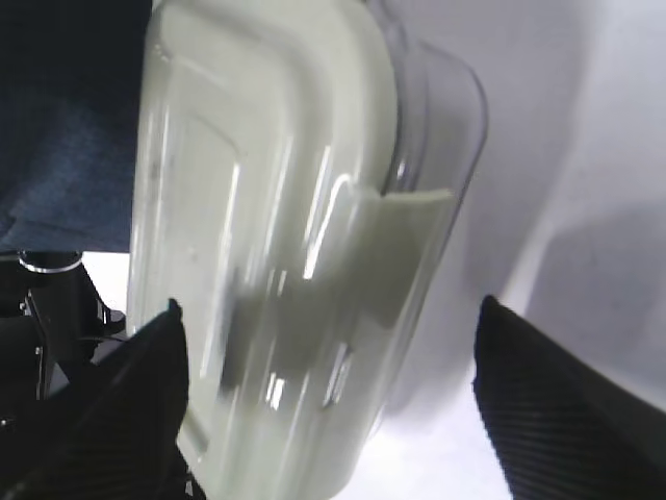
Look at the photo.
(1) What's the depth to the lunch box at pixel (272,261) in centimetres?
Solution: 10.8
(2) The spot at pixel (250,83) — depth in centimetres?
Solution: 10.7
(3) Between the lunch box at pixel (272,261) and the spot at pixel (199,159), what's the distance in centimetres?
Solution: 3.9
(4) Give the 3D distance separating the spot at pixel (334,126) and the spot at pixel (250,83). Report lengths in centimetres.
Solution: 2.7
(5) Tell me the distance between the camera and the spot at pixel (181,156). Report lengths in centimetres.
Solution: 13.9
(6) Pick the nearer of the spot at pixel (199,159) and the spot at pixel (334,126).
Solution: spot at pixel (334,126)
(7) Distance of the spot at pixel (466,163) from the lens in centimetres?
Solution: 13.1
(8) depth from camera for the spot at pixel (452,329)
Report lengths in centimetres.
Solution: 14.8
